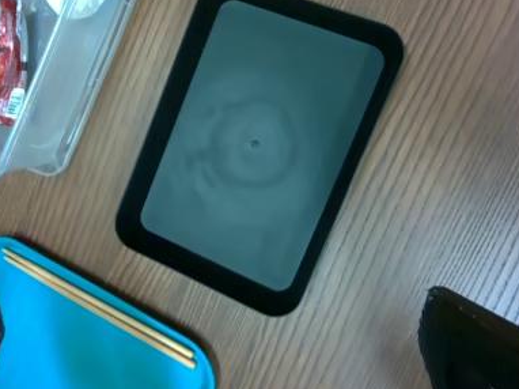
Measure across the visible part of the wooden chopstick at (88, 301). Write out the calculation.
Physical size: about 23.9 cm
Opposite edges: (5, 254), (194, 361)
Size in pixels = sqrt((194 - 5)^2 + (361 - 254)^2) = 217 px
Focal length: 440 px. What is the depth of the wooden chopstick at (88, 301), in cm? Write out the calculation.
Distance = focal length * physical size / size in pixels = 440 * 23.9 / 217 = 48.5 cm
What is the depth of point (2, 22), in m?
0.452
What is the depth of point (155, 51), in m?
0.455
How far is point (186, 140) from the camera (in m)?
0.445
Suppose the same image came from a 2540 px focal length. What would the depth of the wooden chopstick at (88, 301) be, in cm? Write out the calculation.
Distance = focal length * physical size / size in pixels = 2540 * 23.9 / 217 = 279.8 cm
